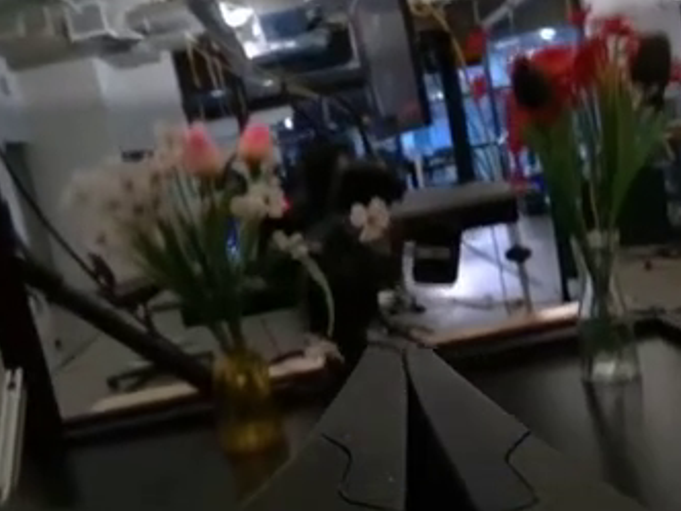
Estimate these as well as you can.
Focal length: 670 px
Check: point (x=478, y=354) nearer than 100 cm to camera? Yes
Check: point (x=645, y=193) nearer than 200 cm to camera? No
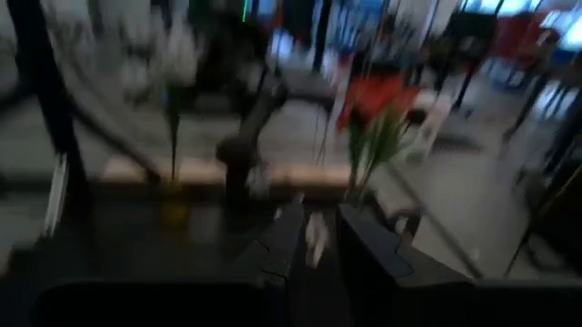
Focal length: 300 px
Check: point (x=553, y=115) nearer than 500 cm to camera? Yes
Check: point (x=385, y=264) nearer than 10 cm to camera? Yes
